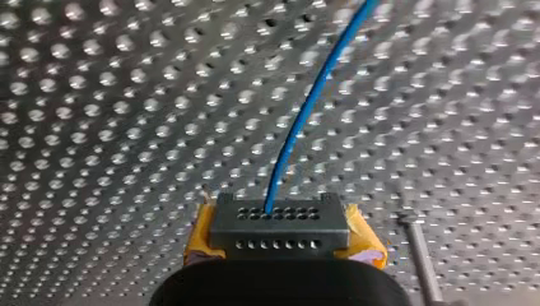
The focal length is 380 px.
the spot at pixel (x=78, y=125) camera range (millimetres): 253
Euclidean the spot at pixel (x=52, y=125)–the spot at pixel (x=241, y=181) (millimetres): 130
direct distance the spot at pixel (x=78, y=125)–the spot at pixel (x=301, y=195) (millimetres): 159
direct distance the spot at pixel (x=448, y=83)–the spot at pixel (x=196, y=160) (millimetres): 165
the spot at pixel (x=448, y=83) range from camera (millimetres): 217
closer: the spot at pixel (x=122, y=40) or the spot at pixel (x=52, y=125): spot at pixel (x=122, y=40)
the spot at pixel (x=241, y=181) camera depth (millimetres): 276
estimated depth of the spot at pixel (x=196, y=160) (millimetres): 266
